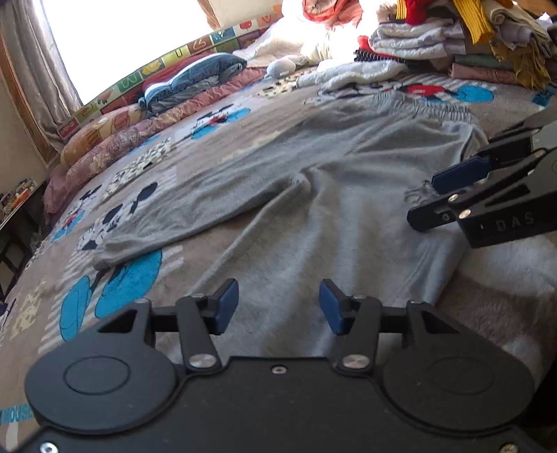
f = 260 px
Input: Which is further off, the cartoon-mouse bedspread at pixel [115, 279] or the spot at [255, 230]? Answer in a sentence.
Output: Comparing how far the cartoon-mouse bedspread at pixel [115, 279] and the spot at [255, 230] are from the camera, the farther is the cartoon-mouse bedspread at pixel [115, 279].
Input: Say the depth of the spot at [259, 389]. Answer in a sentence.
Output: The camera is separated from the spot at [259, 389] by 50 mm.
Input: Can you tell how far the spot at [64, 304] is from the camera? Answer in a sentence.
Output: From the lens, the spot at [64, 304] is about 282 mm away.
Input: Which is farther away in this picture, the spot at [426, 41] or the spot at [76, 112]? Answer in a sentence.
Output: Out of the spot at [426, 41] and the spot at [76, 112], the one further from the camera is the spot at [76, 112].
